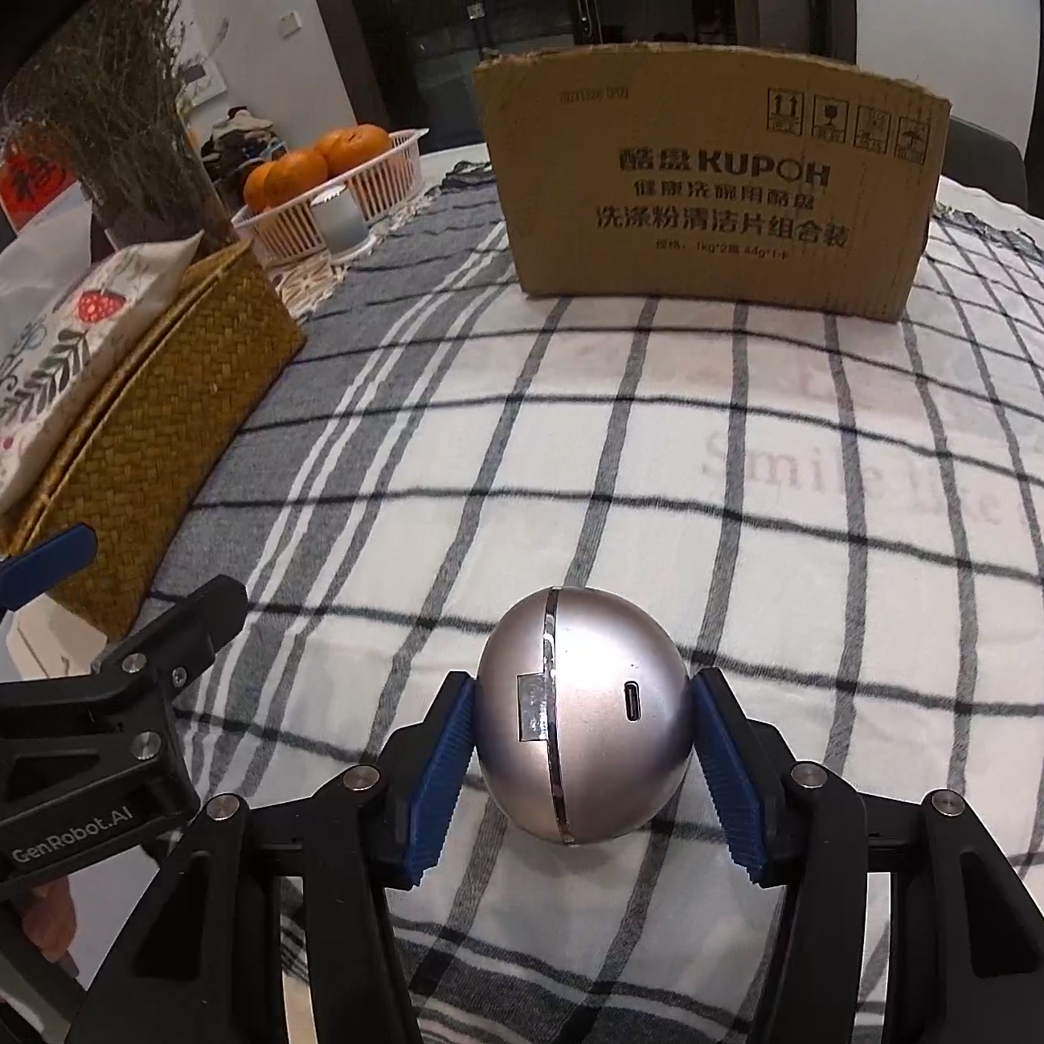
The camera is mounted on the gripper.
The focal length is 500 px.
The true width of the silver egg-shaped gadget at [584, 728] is 50 mm.
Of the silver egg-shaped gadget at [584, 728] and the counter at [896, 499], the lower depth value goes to the silver egg-shaped gadget.
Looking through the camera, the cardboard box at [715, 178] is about 182 mm away.
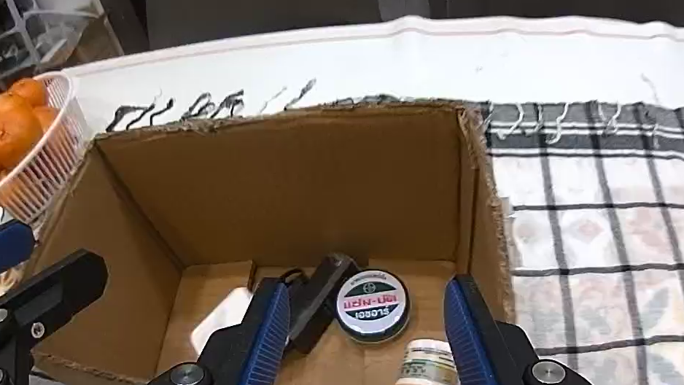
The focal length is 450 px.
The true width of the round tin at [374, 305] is 47 mm.
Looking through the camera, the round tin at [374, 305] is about 275 mm away.
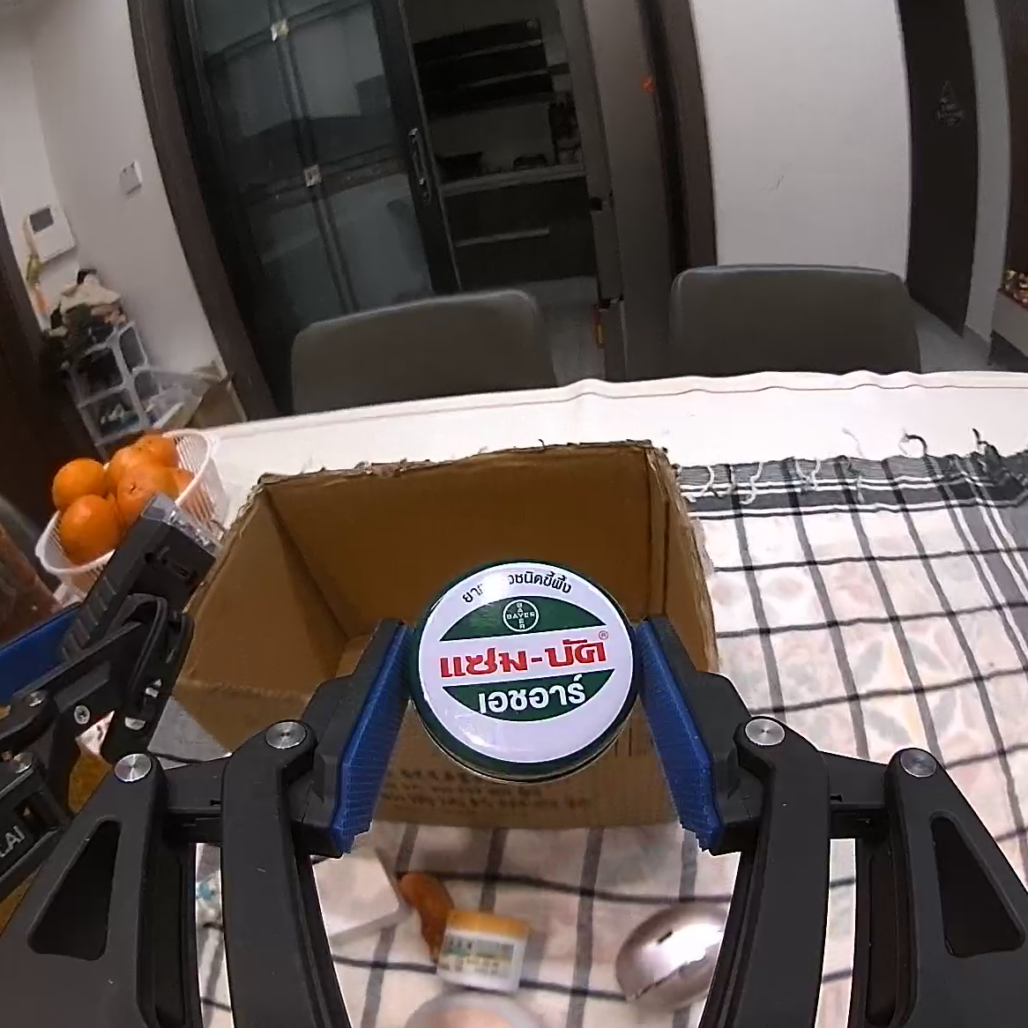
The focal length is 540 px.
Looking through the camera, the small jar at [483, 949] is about 176 mm away.
